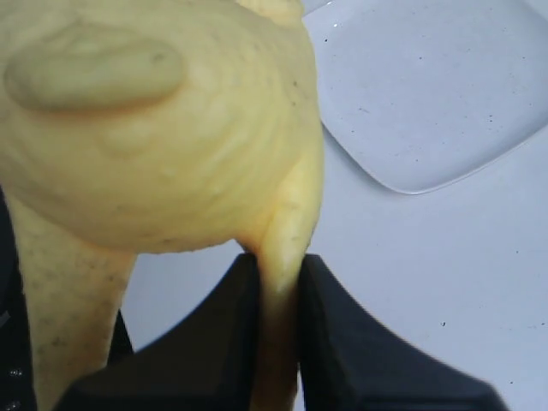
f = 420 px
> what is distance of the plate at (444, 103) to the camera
Looking through the camera, the plate at (444, 103) is about 41.5 cm away.
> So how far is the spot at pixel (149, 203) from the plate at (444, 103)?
The spot at pixel (149, 203) and the plate at (444, 103) sit about 39.2 cm from each other.
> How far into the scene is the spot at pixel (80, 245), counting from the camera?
Seen from the camera, the spot at pixel (80, 245) lies at a depth of 9.3 cm.
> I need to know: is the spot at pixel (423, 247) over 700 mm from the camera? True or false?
False.
